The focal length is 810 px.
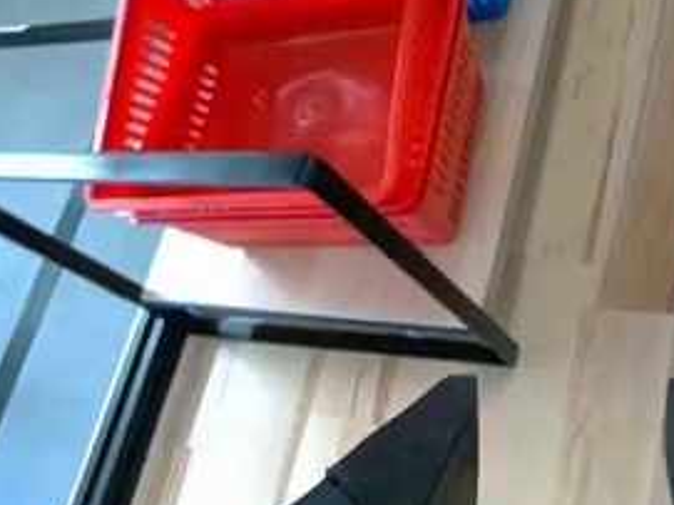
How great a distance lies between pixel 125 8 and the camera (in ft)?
1.28

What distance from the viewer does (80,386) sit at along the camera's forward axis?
6.315 ft

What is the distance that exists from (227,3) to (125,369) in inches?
8.38

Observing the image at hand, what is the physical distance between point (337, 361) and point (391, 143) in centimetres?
16.5

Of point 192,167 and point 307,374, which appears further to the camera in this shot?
point 307,374

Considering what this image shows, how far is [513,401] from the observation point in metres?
0.37

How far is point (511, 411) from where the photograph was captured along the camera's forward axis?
1.209ft

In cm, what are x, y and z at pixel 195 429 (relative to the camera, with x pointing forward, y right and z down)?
(46.6, -7.5, 9.7)

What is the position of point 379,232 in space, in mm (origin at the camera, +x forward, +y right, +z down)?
(270, 15, -7)

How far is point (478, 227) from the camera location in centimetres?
36.5

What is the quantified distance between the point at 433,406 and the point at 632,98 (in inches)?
13.97

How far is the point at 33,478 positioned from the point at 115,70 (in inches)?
66.67

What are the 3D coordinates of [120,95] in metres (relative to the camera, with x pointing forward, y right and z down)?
(0.383, -0.092, -0.068)

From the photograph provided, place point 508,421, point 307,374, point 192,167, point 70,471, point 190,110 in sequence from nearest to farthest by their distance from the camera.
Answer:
1. point 192,167
2. point 508,421
3. point 190,110
4. point 307,374
5. point 70,471

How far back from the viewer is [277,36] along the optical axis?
1.338ft

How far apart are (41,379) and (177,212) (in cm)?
176.5

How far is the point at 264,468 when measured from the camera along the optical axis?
1.412ft

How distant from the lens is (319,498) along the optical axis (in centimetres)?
7.2

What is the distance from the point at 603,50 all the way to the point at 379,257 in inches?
6.76

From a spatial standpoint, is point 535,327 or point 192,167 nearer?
point 192,167

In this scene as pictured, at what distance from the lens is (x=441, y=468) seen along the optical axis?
0.08 meters

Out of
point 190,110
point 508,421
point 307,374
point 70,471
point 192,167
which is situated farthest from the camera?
point 70,471
